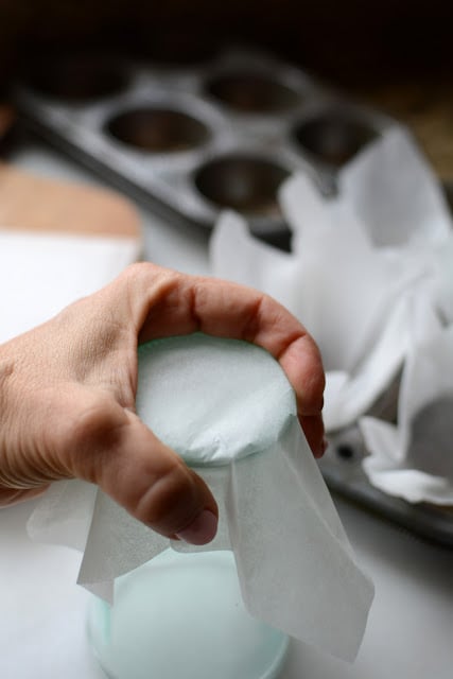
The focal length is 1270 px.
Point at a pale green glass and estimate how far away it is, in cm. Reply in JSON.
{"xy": [184, 623], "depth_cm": 52.2}
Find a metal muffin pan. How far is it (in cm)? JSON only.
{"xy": [198, 129], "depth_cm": 87.7}
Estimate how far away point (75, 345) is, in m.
0.466
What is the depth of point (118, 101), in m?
0.872
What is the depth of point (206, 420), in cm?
45.3
